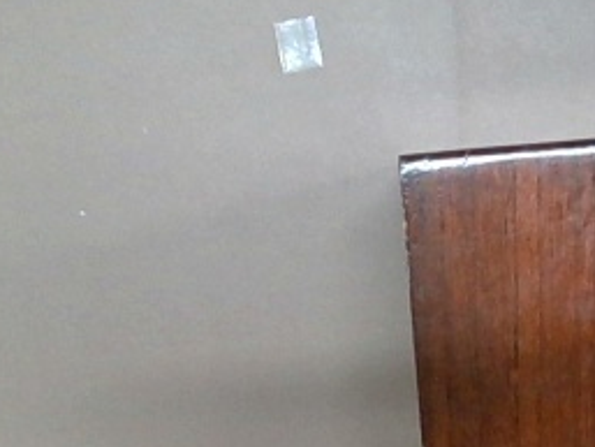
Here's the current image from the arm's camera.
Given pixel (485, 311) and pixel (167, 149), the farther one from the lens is pixel (167, 149).
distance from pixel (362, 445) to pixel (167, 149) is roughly 0.217 meters
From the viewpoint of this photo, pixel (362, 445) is 0.552 meters away.
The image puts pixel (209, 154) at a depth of 0.556 meters.
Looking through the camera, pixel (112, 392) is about 0.572 meters away.
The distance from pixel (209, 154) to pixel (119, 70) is 0.073 meters.
